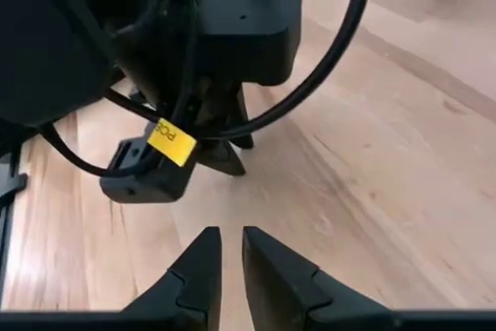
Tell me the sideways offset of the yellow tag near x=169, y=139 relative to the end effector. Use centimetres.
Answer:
2.5 cm left
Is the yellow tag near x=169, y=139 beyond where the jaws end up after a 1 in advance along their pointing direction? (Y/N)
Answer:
Y
